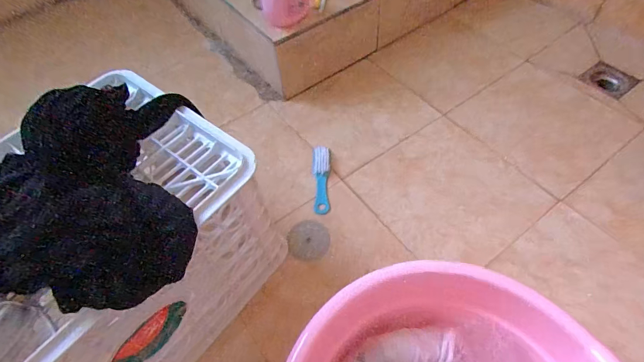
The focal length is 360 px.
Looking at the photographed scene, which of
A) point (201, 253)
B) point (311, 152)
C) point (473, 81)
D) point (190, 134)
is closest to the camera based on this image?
point (201, 253)

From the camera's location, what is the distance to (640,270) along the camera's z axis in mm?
631

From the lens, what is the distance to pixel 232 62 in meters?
1.01

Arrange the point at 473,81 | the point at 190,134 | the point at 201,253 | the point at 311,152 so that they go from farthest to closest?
the point at 473,81 > the point at 311,152 > the point at 190,134 > the point at 201,253

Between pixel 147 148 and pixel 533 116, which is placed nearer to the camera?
pixel 147 148

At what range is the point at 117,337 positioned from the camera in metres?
0.41

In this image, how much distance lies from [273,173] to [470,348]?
0.47 metres

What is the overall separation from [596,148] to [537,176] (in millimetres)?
167

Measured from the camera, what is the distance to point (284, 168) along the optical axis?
77.1cm

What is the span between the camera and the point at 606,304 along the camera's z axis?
594 millimetres

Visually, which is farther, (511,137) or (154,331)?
(511,137)

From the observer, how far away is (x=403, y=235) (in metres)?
0.66

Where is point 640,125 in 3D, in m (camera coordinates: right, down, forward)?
(0.708, -0.123, 0.805)

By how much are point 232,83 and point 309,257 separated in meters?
0.54

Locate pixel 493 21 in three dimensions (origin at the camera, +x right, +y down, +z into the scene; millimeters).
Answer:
(491, -458, 1038)

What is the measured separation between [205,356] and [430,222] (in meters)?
0.45

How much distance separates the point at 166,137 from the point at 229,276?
22.2 cm

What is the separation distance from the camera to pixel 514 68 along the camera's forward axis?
93.7 cm

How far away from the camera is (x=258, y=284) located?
2.037 feet

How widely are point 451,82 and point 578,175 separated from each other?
347mm

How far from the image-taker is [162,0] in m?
1.17

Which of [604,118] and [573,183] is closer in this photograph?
[573,183]

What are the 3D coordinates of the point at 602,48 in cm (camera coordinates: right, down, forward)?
(73.9, -34.8, 95.5)
